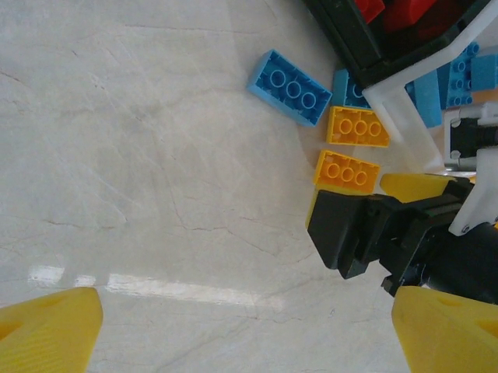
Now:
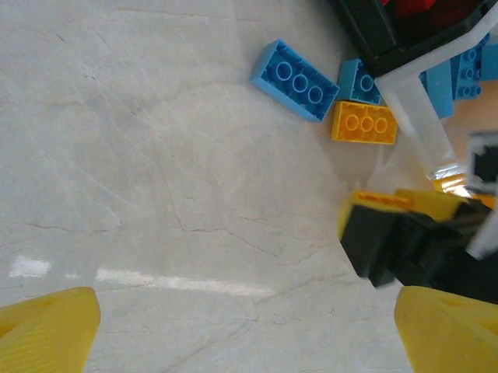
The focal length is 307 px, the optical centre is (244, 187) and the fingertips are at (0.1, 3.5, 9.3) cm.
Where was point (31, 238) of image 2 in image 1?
[45, 233]
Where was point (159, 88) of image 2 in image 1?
[162, 96]
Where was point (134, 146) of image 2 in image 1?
[139, 149]
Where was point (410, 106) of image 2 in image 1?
[397, 115]
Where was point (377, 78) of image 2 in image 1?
[365, 89]
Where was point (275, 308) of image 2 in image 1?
[274, 307]
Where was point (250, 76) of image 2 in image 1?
[247, 84]
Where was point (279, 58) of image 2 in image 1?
[273, 67]
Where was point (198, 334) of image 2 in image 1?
[199, 329]
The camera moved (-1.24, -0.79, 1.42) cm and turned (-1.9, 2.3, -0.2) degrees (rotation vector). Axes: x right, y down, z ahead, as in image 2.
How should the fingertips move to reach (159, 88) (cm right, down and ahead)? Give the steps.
In image 1: (162, 96)
Lens distortion: small
Without the rotation = (162, 96) rotated by (1.9, -2.3, 0.2) degrees = (148, 83)
Disparity in x = 148 - 159 = -11 px
Pixels from centre = 148 - 244 = -96 px
Depth = (focal length * move right - pixels from centre * move ahead) / disparity = (307 * (-1.24) - (-96) * 1.42) / (-11) = (-380.68 - (-136.32)) / (-11) = -244.36 / (-11) = 22.2 cm
Right of the camera = (x - centre x) * depth / focal length = (159 - 244) * 22.2 / 307 = -6.1 cm
Down from the camera = (y - centre y) * depth / focal length = (88 - 187) * 22.2 / 307 = -7.2 cm
Offset = (right, down, depth) - fingertips = (-6.1, -7.2, 22.2) - (0.1, 3.5, 9.3) = (-6.2, -10.7, 12.9) cm
Would closing now pinch that exact spot? no
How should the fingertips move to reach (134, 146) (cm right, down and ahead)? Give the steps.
In image 1: (139, 149)
Lens distortion: small
Without the rotation = (139, 149) rotated by (1.9, -2.3, 0.2) degrees = (125, 138)
Disparity in x = 125 - 134 = -9 px, too small to triangulate
Estimated depth ≈ 21.7 cm
Right of the camera = (x - centre x) * depth / focal length = (134 - 244) * 21.7 / 307 = -7.8 cm
Down from the camera = (y - centre y) * depth / focal length = (146 - 187) * 21.7 / 307 = -2.9 cm
Offset = (right, down, depth) - fingertips = (-7.8, -2.9, 21.7) - (0.1, 3.5, 9.3) = (-7.9, -6.4, 12.4) cm
Would closing now pinch that exact spot? no
